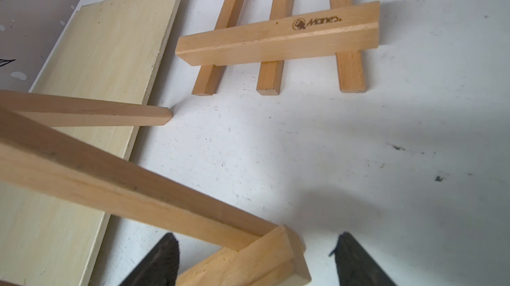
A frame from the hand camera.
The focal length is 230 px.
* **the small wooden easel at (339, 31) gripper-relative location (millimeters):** right: 58, up: 63, forward: 111
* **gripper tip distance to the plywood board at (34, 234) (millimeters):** 374
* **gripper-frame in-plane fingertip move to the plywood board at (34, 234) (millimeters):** left: 296, down: 181
